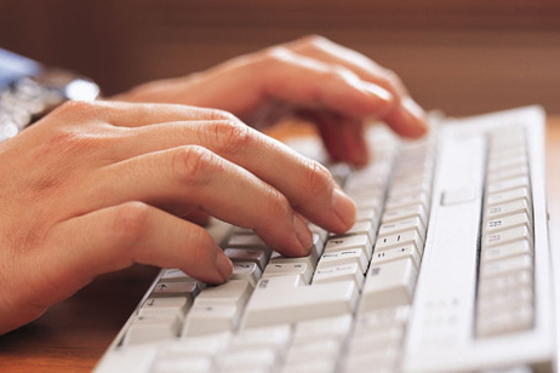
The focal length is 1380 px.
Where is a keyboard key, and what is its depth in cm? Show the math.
Position in the image: (298, 303)
Endpoints: (246, 309), (356, 296)
Apparent span = √((356 - 246)² + (309 - 296)²) = 111 px
Actual span ≈ 3.7 cm
Depth = focal length × actual span / apparent span = 1380 × 3.7 / 111 = 46.0 cm
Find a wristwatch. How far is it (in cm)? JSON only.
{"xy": [29, 104], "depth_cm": 67.3}
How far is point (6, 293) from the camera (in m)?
0.480
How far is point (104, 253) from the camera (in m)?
0.470
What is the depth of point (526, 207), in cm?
49.8
